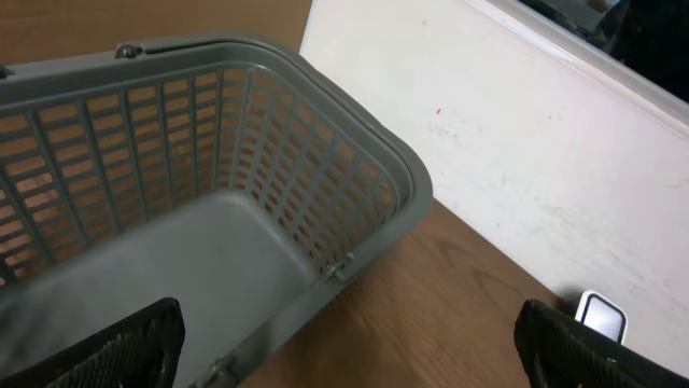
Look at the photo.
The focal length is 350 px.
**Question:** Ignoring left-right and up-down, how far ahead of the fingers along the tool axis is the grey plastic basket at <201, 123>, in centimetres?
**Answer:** 35.3

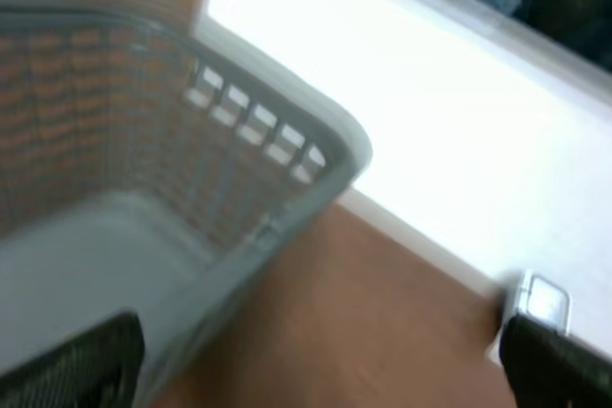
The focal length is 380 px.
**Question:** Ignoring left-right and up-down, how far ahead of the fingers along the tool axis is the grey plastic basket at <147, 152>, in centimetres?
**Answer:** 35.9

